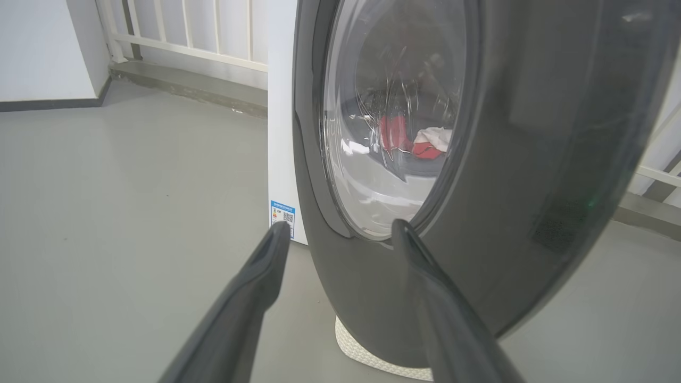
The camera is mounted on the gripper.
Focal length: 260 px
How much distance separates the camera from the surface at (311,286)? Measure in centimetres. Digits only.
62.3

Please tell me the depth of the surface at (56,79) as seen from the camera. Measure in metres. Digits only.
1.011

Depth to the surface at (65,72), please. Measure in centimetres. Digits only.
100.6

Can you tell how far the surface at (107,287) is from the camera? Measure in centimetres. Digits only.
54.0

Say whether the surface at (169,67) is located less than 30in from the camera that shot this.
No

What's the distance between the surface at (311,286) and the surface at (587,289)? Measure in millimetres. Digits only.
822

